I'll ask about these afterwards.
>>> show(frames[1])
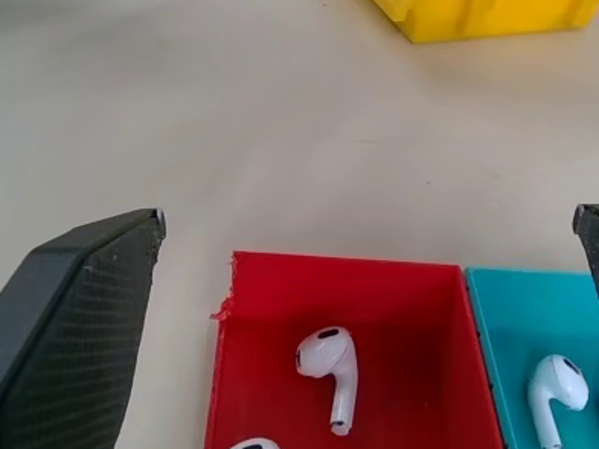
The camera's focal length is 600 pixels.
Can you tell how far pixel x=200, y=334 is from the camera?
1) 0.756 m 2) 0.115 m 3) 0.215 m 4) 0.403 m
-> 3
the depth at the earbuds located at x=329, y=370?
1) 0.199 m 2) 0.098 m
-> 1
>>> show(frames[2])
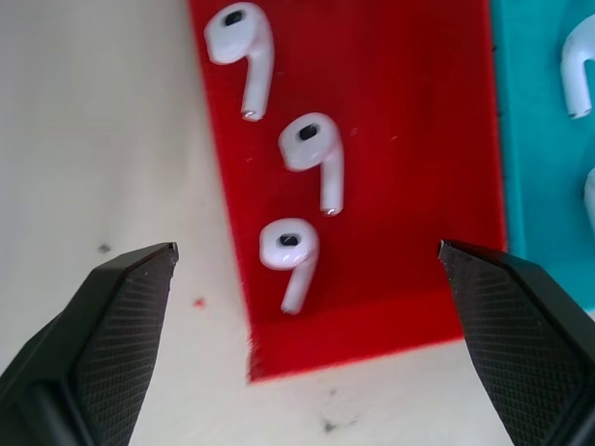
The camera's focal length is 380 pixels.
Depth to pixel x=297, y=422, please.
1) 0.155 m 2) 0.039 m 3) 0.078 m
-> 1
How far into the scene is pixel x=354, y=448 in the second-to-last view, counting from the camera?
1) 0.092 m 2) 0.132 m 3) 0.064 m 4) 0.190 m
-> 4
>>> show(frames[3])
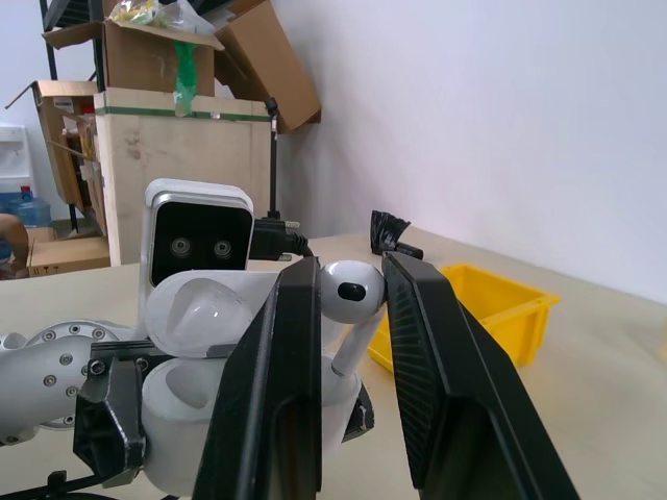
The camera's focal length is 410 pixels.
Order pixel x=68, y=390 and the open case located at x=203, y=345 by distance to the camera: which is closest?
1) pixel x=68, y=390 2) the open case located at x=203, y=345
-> 2
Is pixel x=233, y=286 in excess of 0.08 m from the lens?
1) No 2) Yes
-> 2
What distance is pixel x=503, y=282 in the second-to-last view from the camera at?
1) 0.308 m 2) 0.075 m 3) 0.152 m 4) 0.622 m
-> 2
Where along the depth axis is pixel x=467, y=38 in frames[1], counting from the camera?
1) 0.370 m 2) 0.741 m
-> 1
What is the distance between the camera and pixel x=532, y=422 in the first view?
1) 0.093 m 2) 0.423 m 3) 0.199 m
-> 3
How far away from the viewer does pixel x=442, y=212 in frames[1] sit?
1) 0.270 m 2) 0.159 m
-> 1
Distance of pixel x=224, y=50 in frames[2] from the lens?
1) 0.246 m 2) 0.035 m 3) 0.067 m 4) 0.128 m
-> 4
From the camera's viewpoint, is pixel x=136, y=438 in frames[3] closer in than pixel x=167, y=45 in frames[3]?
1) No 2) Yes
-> 2
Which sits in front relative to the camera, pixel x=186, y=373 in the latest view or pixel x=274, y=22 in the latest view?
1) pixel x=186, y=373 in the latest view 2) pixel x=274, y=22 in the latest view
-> 1
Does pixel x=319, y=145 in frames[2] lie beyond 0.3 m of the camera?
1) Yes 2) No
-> 2
